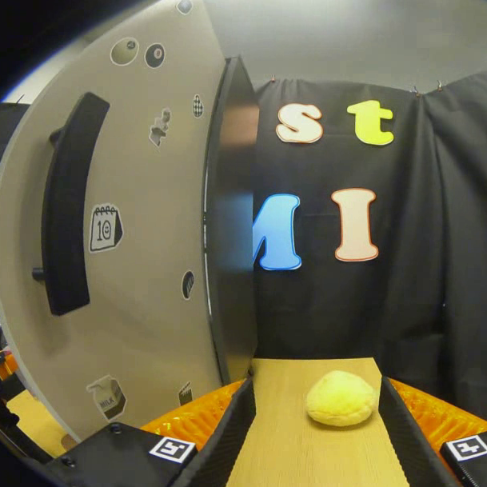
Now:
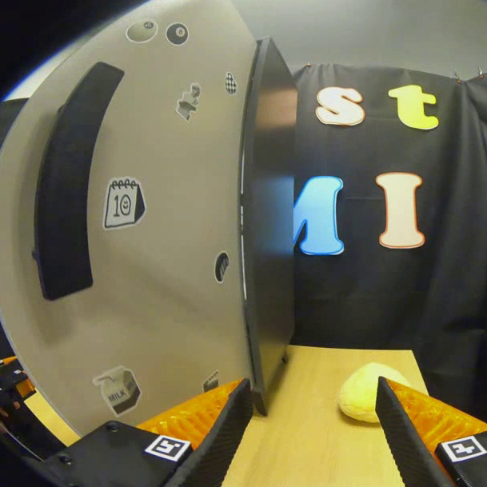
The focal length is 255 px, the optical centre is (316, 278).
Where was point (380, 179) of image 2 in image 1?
[335, 195]
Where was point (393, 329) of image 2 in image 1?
[352, 338]
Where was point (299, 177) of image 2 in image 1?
[258, 196]
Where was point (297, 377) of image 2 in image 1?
[264, 386]
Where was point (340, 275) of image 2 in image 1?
[298, 289]
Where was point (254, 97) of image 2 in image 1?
[219, 119]
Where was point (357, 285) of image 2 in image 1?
[316, 298]
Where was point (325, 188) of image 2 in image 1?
[283, 205]
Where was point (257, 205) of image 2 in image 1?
[219, 224]
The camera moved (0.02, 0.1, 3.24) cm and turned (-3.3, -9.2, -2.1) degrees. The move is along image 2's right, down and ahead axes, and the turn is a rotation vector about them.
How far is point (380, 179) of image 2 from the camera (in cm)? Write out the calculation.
Same point in image 1: (335, 195)
Lens distortion: too large to triangulate
Estimated depth ≈ 75.2 cm
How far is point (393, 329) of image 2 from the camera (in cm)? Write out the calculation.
Same point in image 1: (352, 338)
Lens distortion: too large to triangulate
Estimated depth ≈ 82.5 cm
